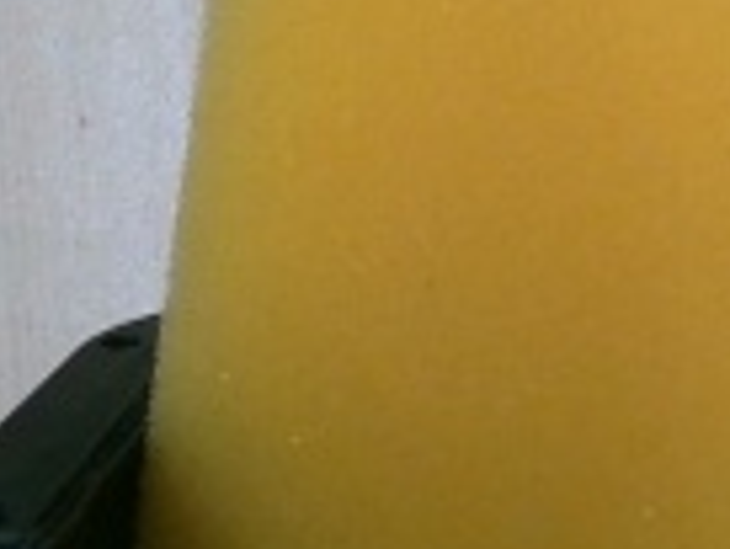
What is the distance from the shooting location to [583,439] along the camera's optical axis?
0.222 ft

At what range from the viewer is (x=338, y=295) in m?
0.068

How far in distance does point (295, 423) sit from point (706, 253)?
26 mm

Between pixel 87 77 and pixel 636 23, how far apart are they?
13.3cm

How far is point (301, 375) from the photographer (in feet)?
0.226

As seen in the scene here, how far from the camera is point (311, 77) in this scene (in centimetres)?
6.7

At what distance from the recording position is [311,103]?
0.220 feet

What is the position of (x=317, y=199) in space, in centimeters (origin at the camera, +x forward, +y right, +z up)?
(6.8, -0.3, 0.4)

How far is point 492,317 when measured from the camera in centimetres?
6.7

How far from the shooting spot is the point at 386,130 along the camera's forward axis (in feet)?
0.216

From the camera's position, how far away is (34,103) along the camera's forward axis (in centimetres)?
18.4

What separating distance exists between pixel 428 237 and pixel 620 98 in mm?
13

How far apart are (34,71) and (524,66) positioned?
0.136 meters

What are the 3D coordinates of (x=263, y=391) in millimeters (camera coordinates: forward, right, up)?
(69, -6, -7)

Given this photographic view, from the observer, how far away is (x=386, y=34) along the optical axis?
0.065 m

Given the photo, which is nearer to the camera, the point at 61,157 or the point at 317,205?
the point at 317,205

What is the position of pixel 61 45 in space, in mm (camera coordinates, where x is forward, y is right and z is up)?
(183, -45, 35)

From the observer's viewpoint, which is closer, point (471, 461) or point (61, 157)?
point (471, 461)

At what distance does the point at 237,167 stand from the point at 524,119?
1.7 cm
